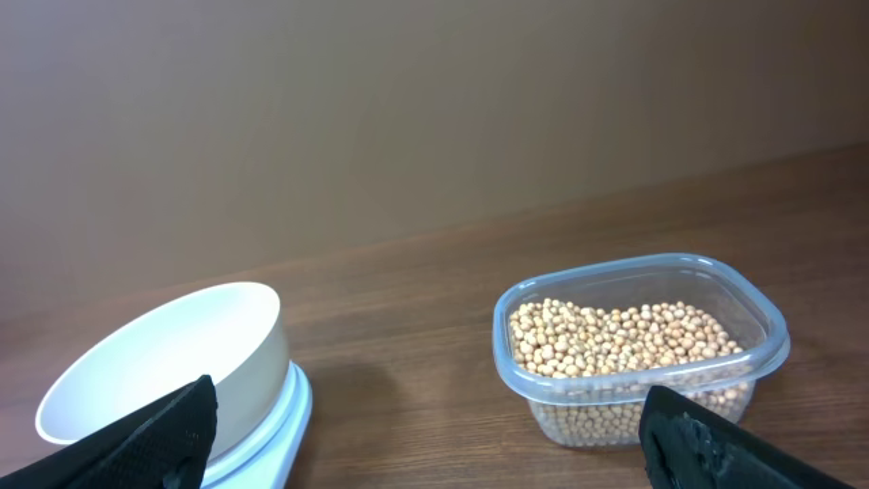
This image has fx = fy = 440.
Prompt: Which of the image's two halves, right or left, should you print if you want the white bowl near (212, 333) in the print?
Response: left

Prompt: To centre the white bowl near (212, 333), which direction would be counterproductive to pan, right or left?
Response: right

